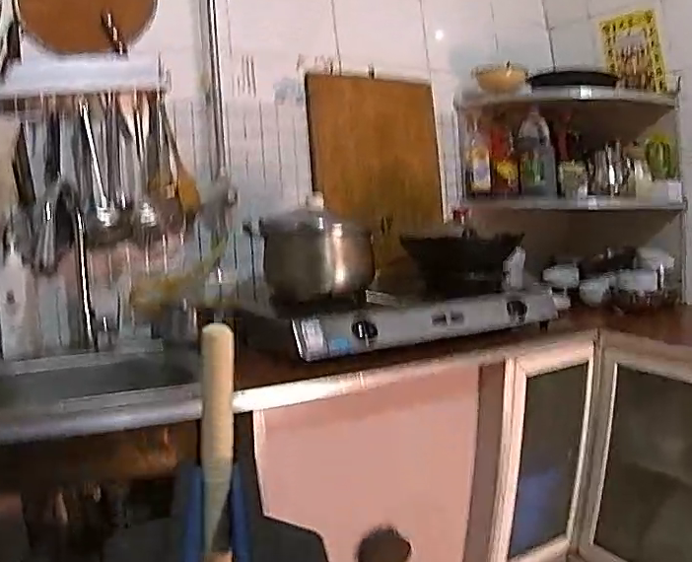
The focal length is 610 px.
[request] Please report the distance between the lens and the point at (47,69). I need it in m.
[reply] 1.264 m.
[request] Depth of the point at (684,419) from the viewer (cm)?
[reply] 125.2 cm.
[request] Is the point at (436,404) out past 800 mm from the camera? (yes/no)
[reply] Yes.
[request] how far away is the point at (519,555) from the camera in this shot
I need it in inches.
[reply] 56.0 in.
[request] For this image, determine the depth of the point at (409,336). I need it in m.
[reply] 1.232 m.
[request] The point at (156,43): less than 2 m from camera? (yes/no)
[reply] Yes.
